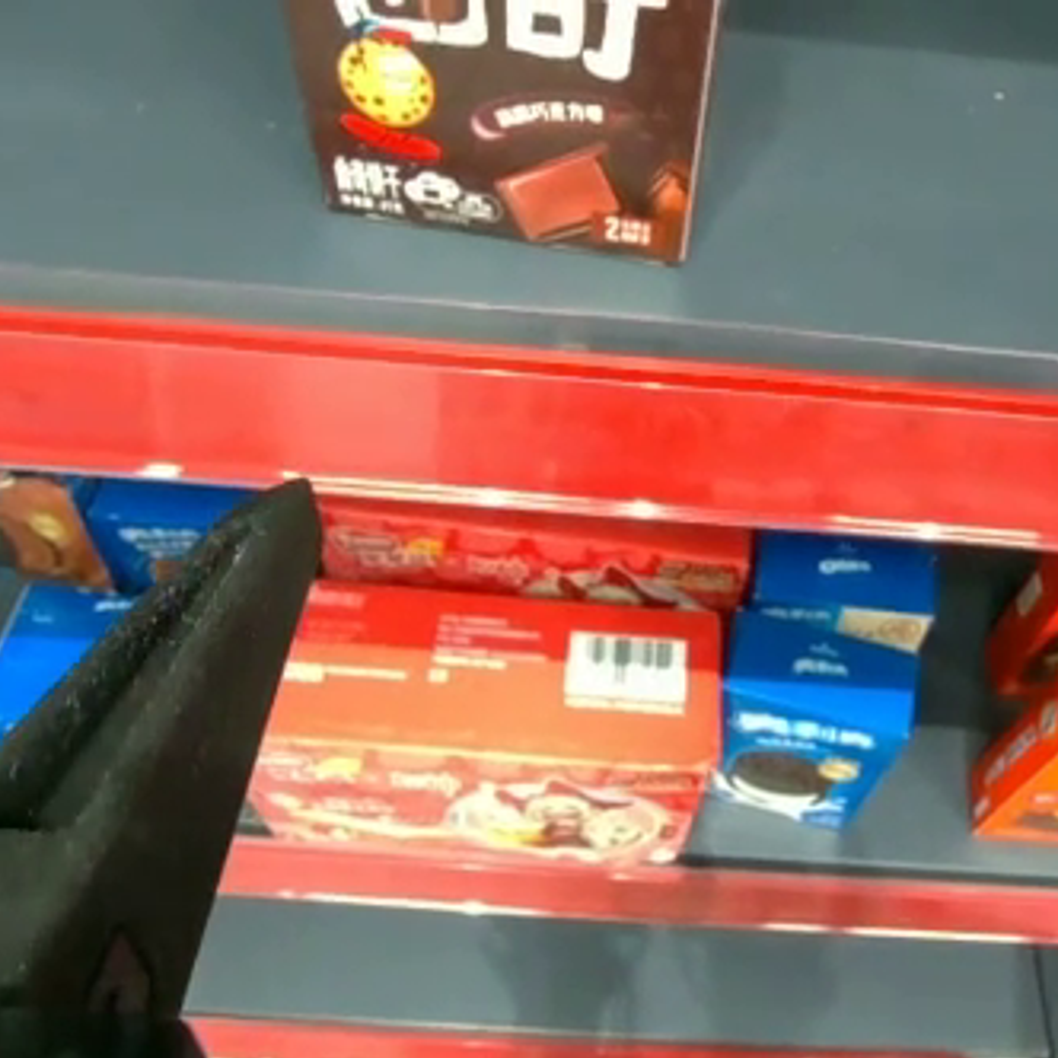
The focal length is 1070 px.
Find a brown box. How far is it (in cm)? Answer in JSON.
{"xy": [501, 109], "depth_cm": 22.4}
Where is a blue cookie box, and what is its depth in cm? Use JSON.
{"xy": [62, 616], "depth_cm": 57.9}
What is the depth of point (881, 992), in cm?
95.9
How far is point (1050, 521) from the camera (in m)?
0.27
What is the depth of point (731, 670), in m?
0.53
